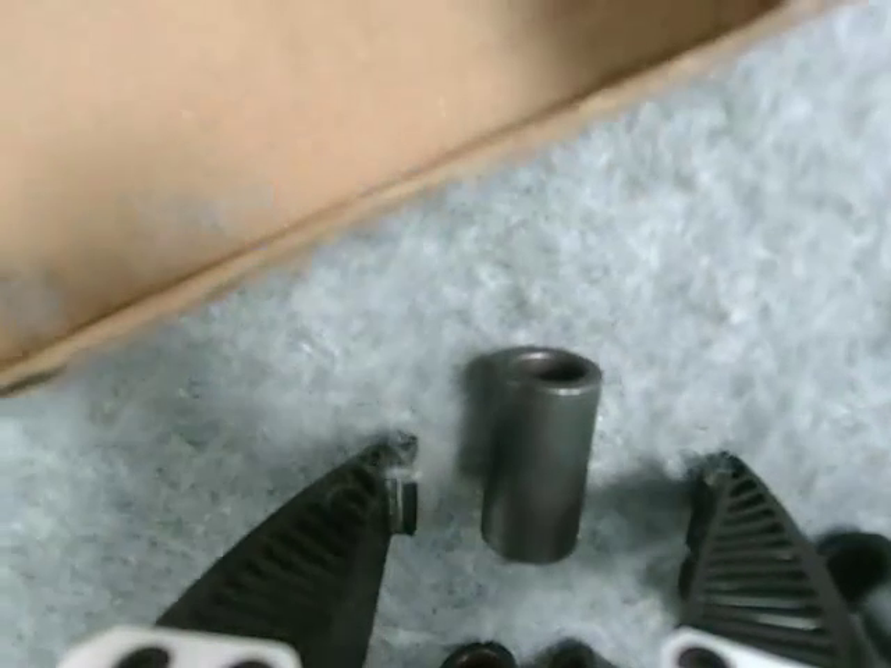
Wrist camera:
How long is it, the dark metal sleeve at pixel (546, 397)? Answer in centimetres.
approximately 3.7 cm
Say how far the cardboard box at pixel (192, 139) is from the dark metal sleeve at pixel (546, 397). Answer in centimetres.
approximately 6.9 cm
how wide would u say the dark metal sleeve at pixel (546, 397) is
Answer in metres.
approximately 0.016 m
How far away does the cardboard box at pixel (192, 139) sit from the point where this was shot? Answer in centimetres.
approximately 10.0 cm
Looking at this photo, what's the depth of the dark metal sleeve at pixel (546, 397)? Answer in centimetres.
approximately 9.7 cm
